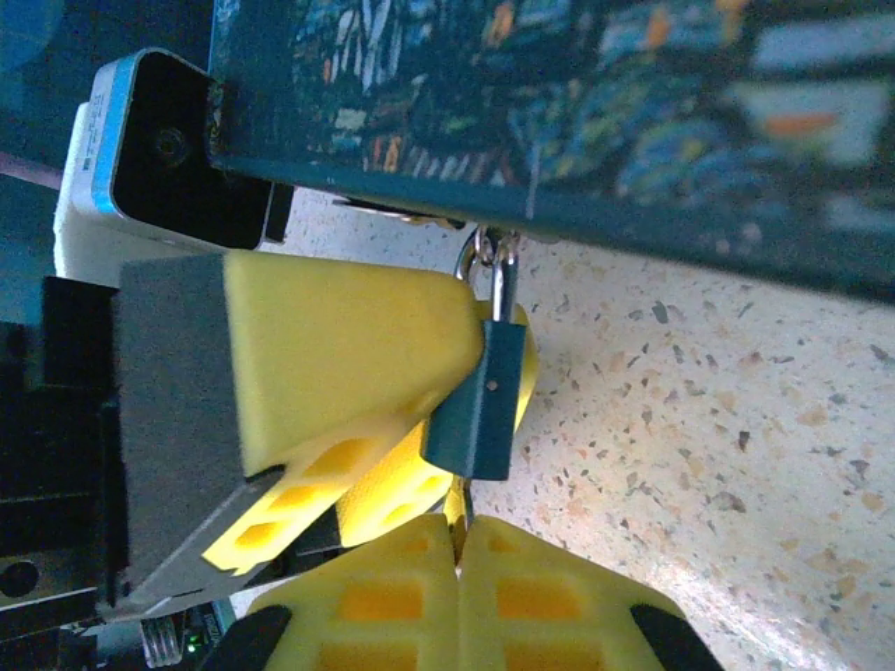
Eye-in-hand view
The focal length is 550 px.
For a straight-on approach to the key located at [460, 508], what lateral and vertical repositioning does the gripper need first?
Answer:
The sideways and vertical offset from the gripper's axis to the key located at [460, 508] is 0.0 centimeters to the right and 0.6 centimeters up.
